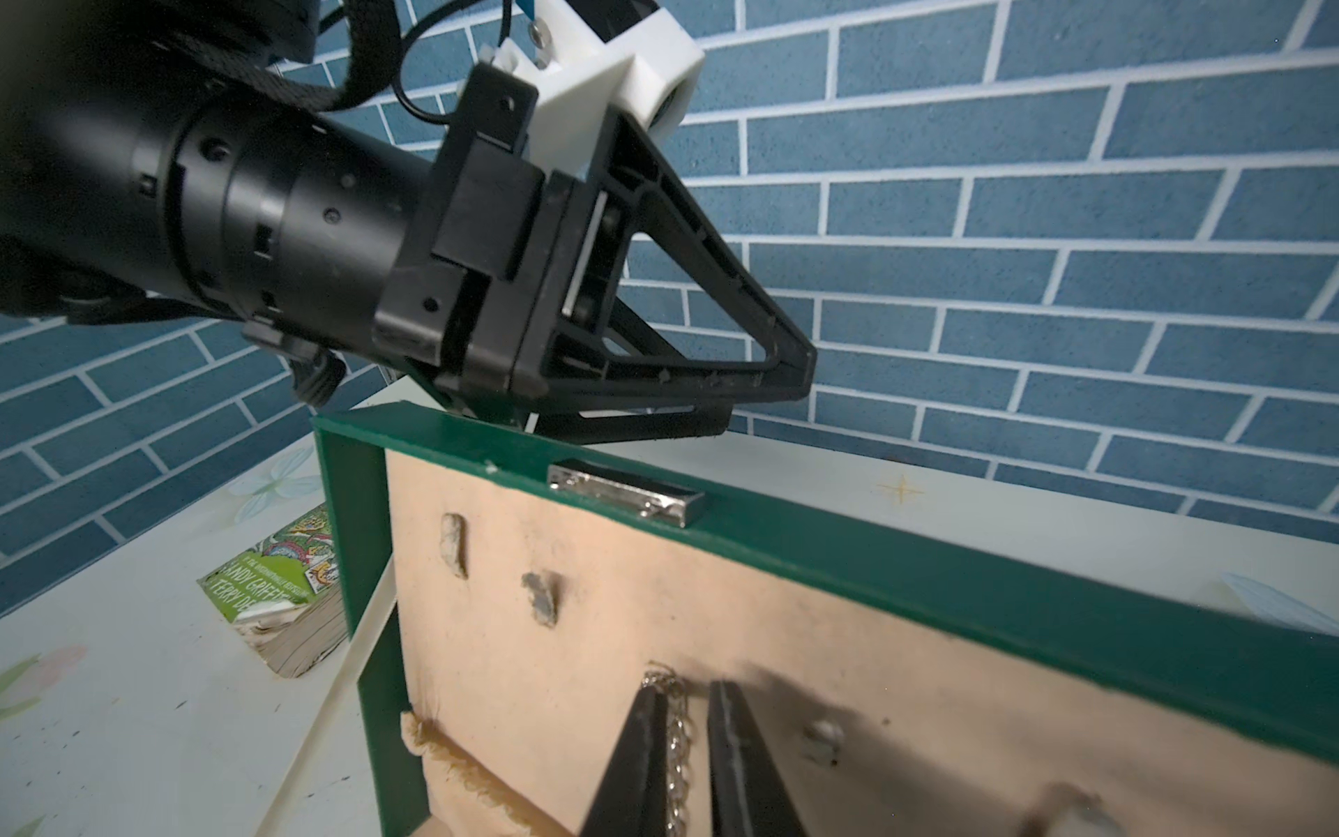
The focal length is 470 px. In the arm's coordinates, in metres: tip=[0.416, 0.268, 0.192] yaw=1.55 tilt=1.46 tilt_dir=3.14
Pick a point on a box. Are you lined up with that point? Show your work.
Box: at (1006, 684)
Where the gripper would land, going straight down: (698, 801)
Gap right in the picture ≈ 0.058 m
Gap up in the picture ≈ -0.006 m (measured in the arm's xy plane; from this camera angle, the point appears above the landing spot)
Picture right, in the arm's axes = (cos(yaw), sin(yaw)) = (cos(1.55), sin(1.55)) = (0.021, 1.000)
Picture up, in the arm's axes = (-sin(yaw), cos(yaw)) = (-1.000, 0.021)
Move = gap right × picture right + gap up × picture up = 0.058 × (0.021, 1.000) + (-0.006) × (-1.000, 0.021) = (0.007, 0.058) m
Target = tip + move = (0.416, 0.268) + (0.007, 0.058) = (0.423, 0.326) m
Length of the move = √(0.007² + 0.058²) = 0.058 m
Lined up (within 0.02 m)? 0.058 ≥ 0.02, so no
